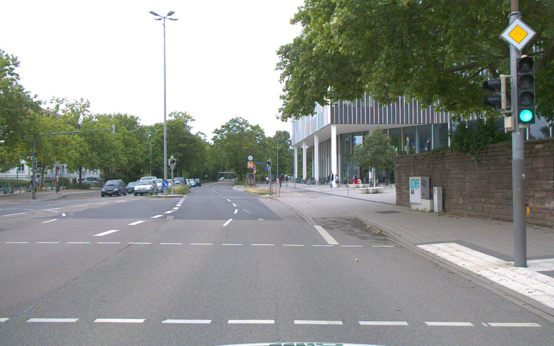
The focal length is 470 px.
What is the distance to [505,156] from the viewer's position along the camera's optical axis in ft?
46.9

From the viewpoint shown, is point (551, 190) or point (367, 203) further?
point (367, 203)

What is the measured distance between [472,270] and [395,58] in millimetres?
6399

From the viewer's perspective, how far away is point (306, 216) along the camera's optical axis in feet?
62.9

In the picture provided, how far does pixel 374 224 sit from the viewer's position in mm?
14932

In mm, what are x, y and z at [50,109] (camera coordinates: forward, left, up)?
(55385, 27424, 6920)

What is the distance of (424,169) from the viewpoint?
19935 millimetres

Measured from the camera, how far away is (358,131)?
74.1 metres

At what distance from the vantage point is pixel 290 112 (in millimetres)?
18228

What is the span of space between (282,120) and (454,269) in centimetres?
1217

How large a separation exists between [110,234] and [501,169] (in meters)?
11.7

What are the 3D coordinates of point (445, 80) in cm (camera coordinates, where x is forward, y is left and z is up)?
(1886, -665, 348)

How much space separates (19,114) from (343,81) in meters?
33.6

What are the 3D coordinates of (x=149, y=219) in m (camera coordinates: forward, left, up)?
(17.31, 4.92, -1.73)

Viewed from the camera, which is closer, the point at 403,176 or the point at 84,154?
the point at 403,176

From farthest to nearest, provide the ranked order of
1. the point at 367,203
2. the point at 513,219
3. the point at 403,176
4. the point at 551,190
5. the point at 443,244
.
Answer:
the point at 367,203 → the point at 403,176 → the point at 513,219 → the point at 551,190 → the point at 443,244

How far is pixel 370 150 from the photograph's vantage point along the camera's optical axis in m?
47.1

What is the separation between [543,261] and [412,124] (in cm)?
5865

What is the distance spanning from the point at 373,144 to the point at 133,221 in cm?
3342

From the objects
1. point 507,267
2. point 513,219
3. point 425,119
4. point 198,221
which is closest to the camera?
point 507,267

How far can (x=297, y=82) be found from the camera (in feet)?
57.8

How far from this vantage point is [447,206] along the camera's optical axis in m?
17.9

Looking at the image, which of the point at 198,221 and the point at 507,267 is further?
the point at 198,221
